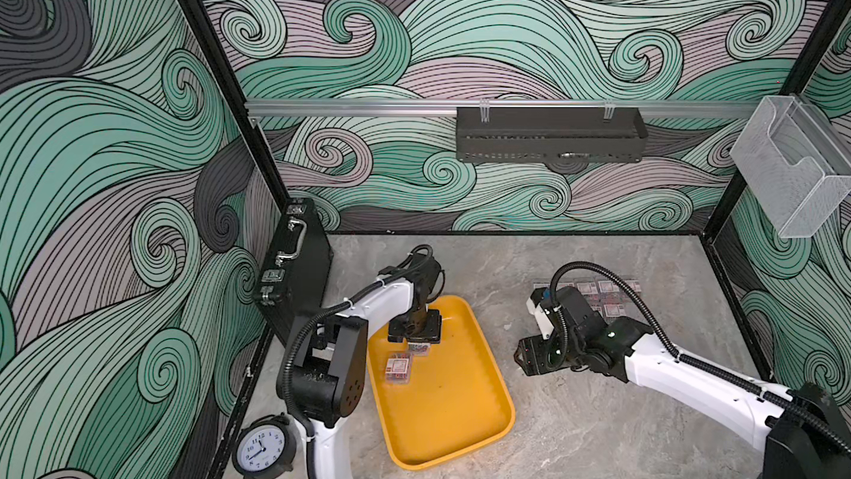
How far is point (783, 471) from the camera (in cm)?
43.5
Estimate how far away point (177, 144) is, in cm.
79.0
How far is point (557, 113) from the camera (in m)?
0.96
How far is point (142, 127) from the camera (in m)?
0.71
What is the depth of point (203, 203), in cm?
86.7
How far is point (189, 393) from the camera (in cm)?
82.9
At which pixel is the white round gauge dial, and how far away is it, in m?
(263, 448), 0.829 m
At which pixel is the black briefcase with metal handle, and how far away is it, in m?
(289, 293), 0.868 m
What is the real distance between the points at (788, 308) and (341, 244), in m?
1.12
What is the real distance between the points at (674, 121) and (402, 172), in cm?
68.0
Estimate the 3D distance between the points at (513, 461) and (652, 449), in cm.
27.5
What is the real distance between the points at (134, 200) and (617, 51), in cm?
92.7
